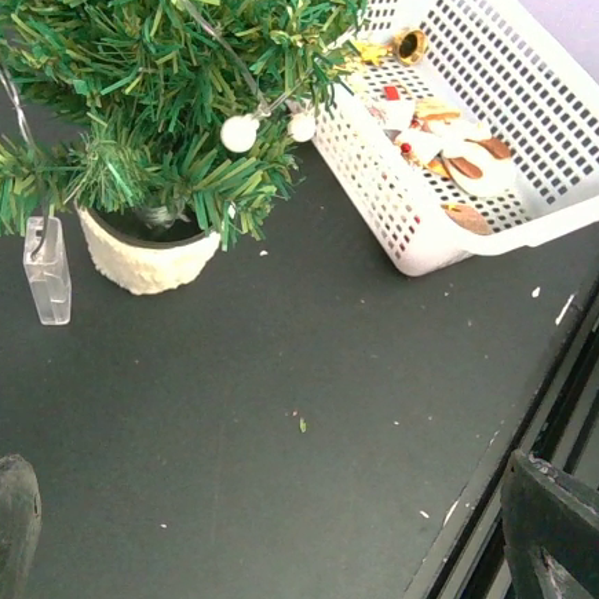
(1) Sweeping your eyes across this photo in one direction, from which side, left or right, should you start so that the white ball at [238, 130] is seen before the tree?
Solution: right
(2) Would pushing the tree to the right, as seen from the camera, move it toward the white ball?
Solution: yes
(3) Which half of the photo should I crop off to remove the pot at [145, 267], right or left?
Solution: left
